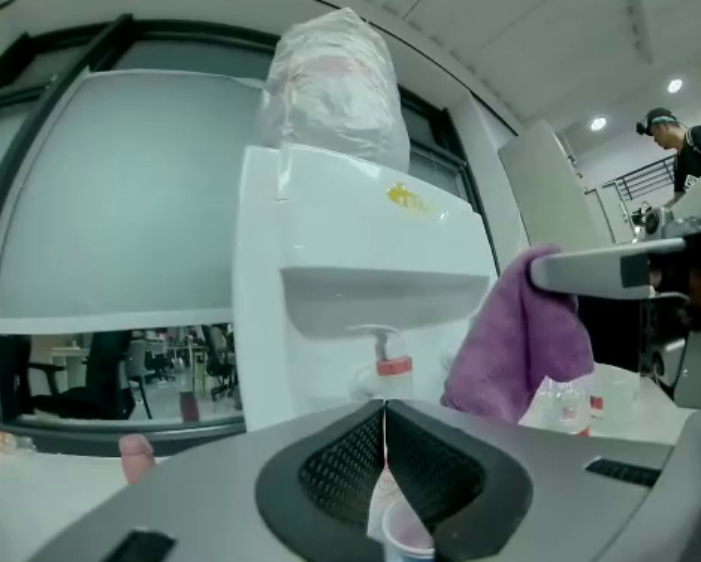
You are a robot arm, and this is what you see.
camera to the point at column 589, row 283 distance pls
0.088 metres
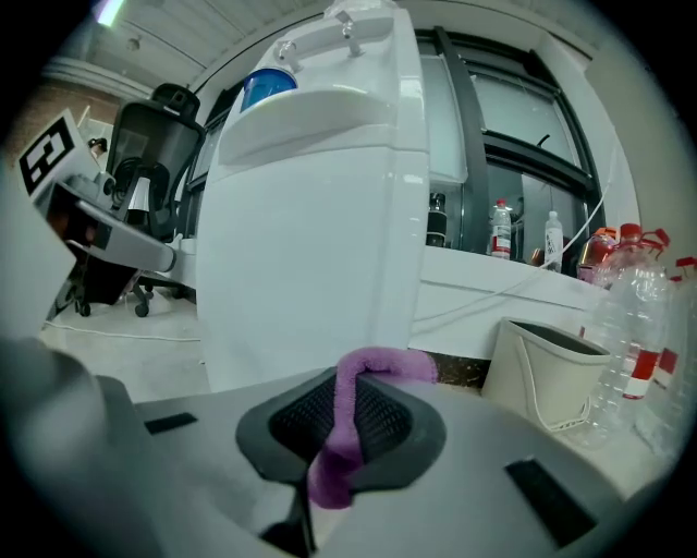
camera to the point at column 406, row 365 distance pls
0.095 metres
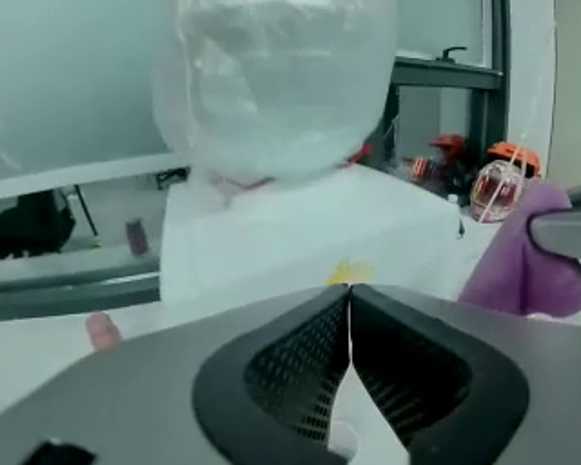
camera to the point at column 218, row 129 distance pls
0.203 metres
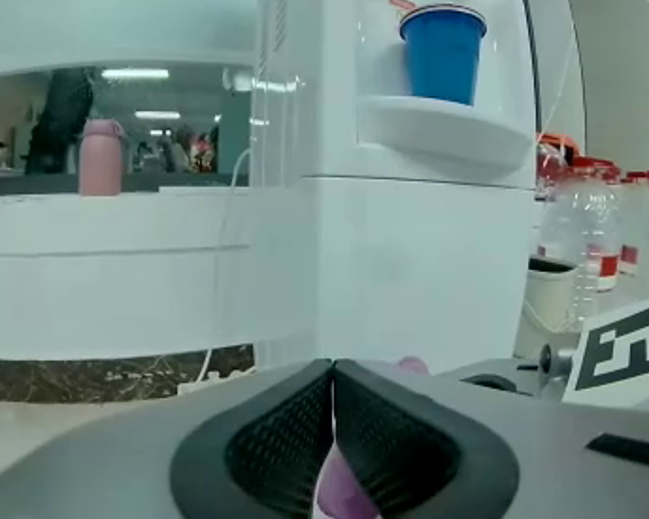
camera to the point at column 491, row 368 distance pls
0.187 metres
